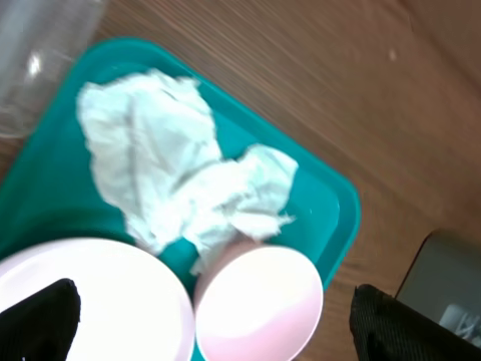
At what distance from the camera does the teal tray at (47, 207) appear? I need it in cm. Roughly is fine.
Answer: 25
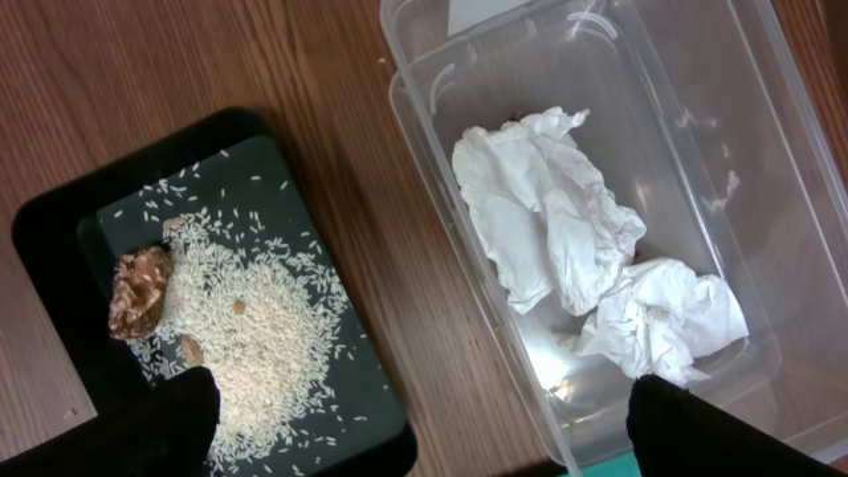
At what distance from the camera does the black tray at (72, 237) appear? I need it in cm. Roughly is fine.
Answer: 31
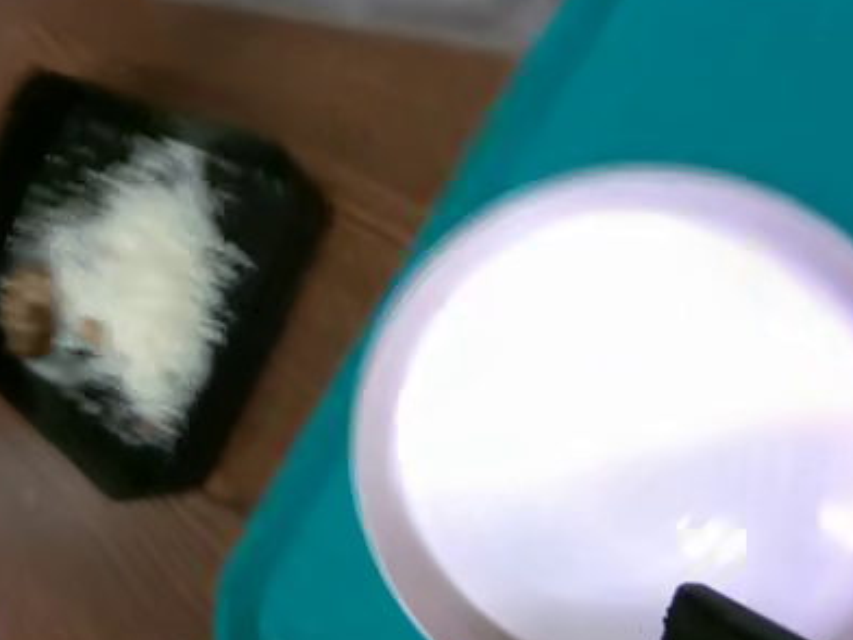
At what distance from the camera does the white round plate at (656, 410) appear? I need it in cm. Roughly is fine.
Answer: 24
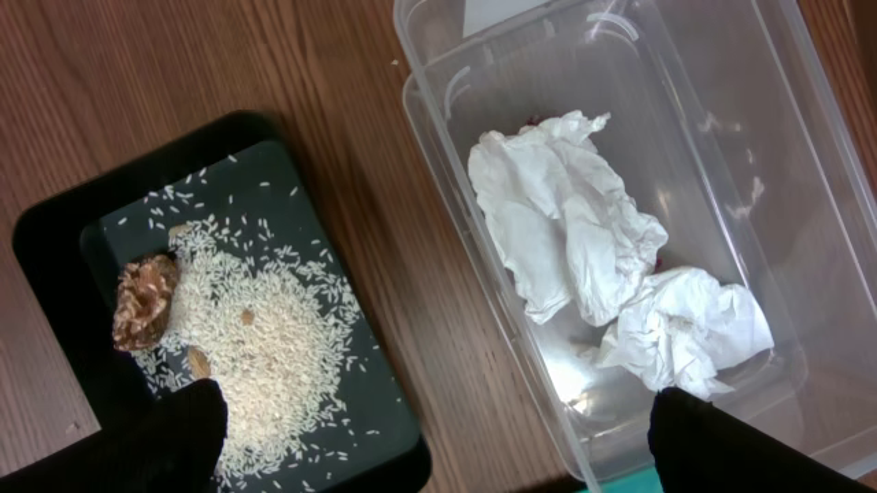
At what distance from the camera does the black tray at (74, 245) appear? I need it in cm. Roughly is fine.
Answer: 31
